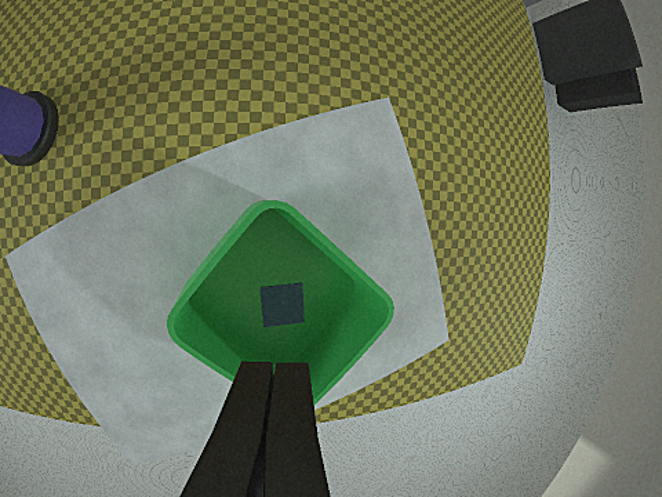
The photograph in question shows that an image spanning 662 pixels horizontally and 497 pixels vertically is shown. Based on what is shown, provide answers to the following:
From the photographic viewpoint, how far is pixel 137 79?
0.242 metres

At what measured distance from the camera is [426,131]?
35.9 cm

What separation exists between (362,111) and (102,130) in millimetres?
297

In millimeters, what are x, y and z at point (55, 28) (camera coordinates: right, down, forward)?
(-333, -282, 184)

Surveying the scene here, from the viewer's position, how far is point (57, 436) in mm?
801

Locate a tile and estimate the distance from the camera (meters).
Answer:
(282,304), 0.329 meters

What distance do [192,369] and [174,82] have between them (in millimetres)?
332

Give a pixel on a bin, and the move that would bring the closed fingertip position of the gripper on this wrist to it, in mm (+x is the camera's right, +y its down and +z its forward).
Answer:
[276,260], offset (-43, -28, 238)

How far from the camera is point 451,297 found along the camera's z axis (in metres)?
0.413

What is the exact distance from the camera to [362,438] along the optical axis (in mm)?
1288

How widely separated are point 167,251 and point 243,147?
138mm

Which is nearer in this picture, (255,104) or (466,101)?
(255,104)

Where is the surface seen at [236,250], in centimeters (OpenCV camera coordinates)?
(-9.9, 0.2, 30.6)

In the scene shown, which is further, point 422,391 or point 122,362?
point 422,391

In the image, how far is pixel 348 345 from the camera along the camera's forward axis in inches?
11.57

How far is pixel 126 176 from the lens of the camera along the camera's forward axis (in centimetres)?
25.8

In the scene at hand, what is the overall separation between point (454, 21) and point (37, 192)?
2.037 feet

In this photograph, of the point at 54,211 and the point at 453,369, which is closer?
the point at 54,211

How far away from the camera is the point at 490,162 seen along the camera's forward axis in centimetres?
40.1
